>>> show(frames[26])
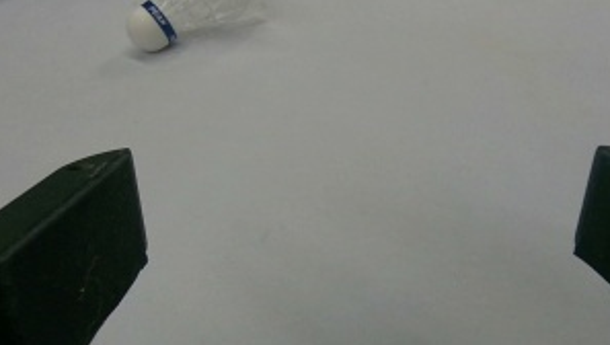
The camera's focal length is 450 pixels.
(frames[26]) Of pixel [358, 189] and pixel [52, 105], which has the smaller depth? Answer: pixel [358, 189]
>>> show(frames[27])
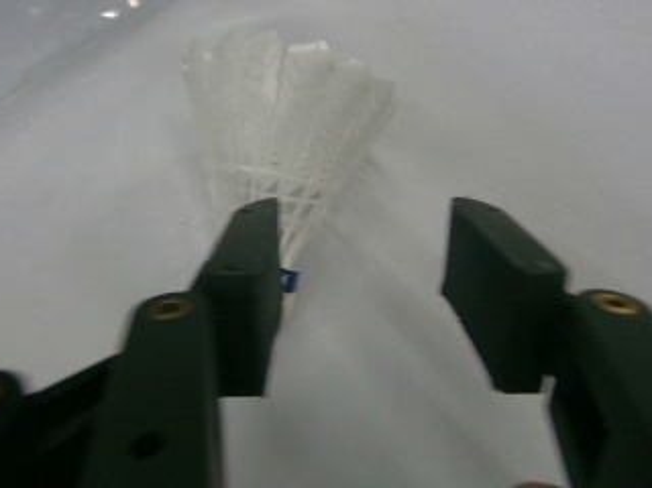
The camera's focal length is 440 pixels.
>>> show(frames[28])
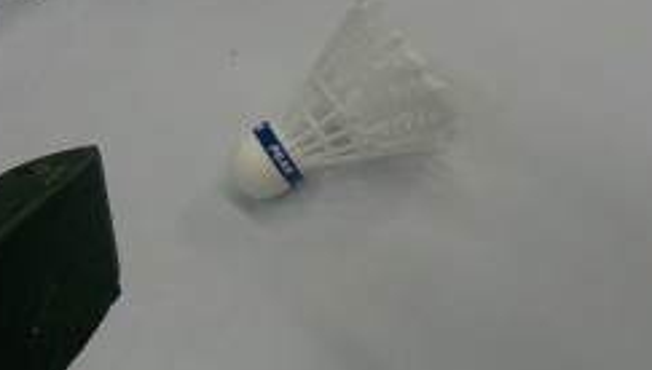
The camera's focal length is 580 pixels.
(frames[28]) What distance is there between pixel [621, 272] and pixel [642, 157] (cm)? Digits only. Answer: 5.3
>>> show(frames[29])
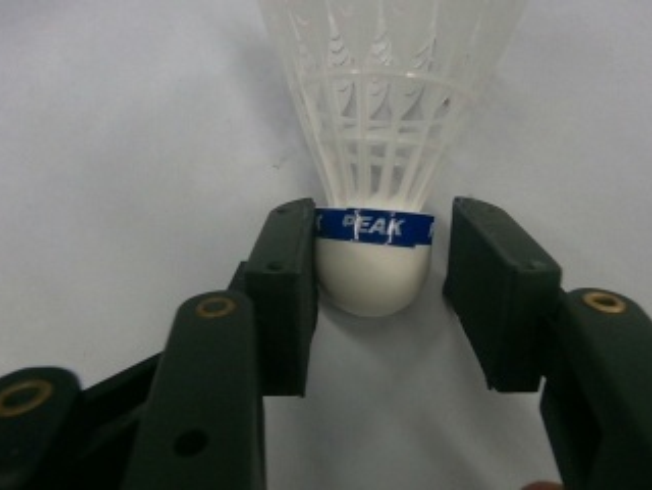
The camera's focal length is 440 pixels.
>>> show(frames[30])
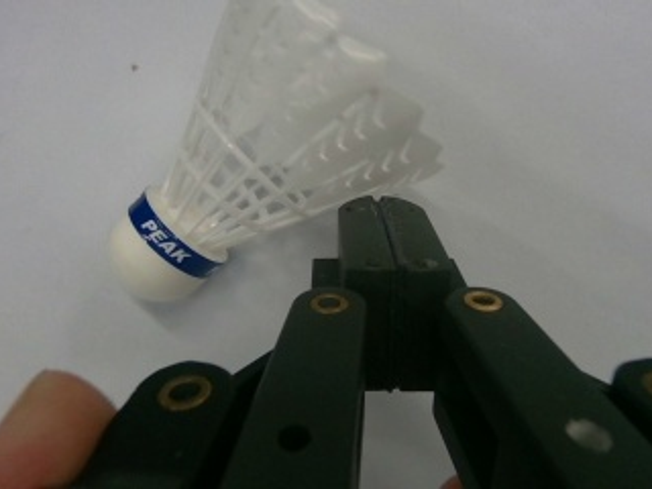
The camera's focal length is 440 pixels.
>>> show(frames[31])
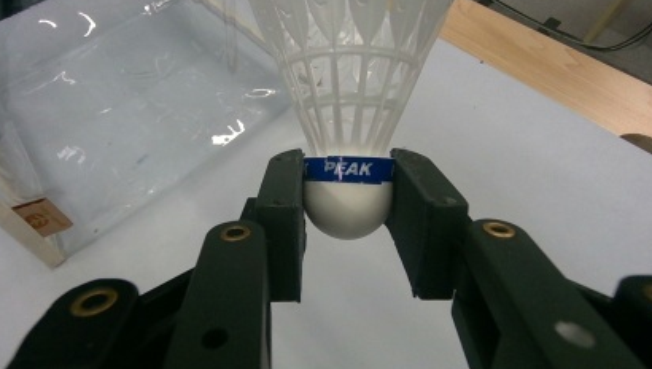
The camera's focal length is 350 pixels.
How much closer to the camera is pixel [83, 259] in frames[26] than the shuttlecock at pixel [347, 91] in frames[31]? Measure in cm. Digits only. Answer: 2.6
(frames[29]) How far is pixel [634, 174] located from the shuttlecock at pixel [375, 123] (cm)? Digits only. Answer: 7.0
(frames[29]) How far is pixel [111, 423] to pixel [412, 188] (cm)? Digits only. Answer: 7.3
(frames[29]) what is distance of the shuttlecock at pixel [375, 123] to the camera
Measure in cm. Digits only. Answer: 9.9
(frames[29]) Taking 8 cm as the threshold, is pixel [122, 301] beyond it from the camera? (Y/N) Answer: Y
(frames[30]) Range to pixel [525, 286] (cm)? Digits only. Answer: 11.9
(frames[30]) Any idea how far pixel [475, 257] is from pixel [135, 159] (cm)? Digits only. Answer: 10.6
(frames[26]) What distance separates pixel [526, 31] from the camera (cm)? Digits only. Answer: 26.2
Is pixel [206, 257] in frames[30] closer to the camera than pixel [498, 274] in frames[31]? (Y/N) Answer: N
